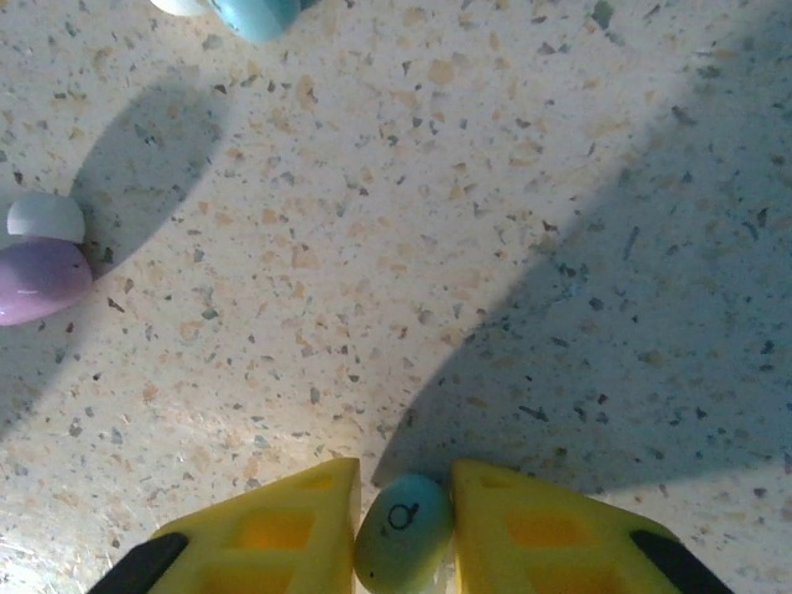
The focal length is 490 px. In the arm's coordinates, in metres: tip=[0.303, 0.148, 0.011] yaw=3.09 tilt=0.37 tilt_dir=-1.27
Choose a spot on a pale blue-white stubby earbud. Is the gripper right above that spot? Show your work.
Pale blue-white stubby earbud: at (256, 21)
Going straight down, the gripper lands at: (405, 481)
Error right in the image ~ -0.021 m
Error up in the image ~ 0.081 m
Image right, in the arm's axes = (cos(yaw), sin(yaw)) = (cos(3.09), sin(3.09)) = (-0.999, 0.052)
Image up, in the arm's axes = (-sin(yaw), cos(yaw)) = (-0.052, -0.999)
Move = error right * image right + error up * image up = -0.021 * (-0.999, 0.052) + 0.081 * (-0.052, -0.999) = (0.017, -0.082) m
Target = tip + move = (0.303, 0.148) + (0.017, -0.082) = (0.320, 0.066) m
Distance to move = sqrt(0.017**2 + (-0.082)**2) = 0.084 m
Lined up (within 0.02 m)? 0.084 >= 0.02, so no
